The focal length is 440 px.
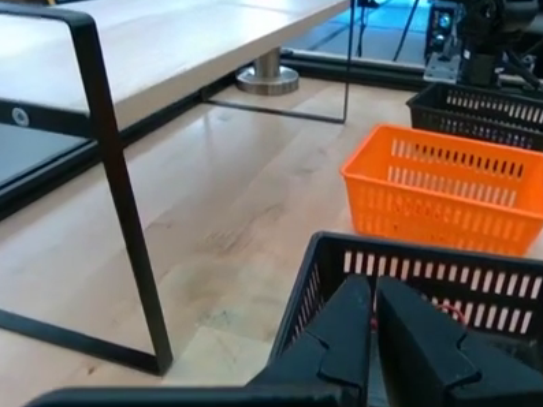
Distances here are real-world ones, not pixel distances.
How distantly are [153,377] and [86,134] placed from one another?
0.458ft

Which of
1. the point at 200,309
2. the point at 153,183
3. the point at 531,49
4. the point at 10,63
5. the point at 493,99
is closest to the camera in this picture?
the point at 10,63

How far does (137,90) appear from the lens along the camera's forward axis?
19.8cm

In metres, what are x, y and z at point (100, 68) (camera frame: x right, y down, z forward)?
(-0.061, -0.048, 0.169)

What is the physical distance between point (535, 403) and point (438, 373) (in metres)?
0.02

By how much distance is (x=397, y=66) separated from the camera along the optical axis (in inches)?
28.70

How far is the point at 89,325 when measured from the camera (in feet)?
0.94

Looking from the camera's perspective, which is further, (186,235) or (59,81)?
(186,235)

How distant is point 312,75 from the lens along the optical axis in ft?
2.43

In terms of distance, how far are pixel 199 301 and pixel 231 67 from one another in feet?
0.49

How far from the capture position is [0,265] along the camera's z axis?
0.34 metres

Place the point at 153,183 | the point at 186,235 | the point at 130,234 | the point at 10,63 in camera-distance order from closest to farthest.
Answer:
the point at 130,234
the point at 10,63
the point at 186,235
the point at 153,183

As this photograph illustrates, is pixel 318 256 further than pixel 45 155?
No

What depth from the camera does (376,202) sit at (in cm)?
32.4

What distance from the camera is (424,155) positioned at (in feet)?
1.29

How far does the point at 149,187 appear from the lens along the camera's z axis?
1.424ft

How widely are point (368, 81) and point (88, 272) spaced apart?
0.54 meters

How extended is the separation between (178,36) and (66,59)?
80 millimetres

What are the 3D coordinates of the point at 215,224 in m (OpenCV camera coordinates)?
(-0.045, 0.018, 0.376)

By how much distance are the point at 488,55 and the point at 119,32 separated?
0.53m

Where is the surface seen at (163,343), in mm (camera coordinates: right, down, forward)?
(-56, 75, 243)

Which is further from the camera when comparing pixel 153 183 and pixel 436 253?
pixel 153 183

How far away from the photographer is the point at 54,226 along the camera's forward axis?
0.38 meters
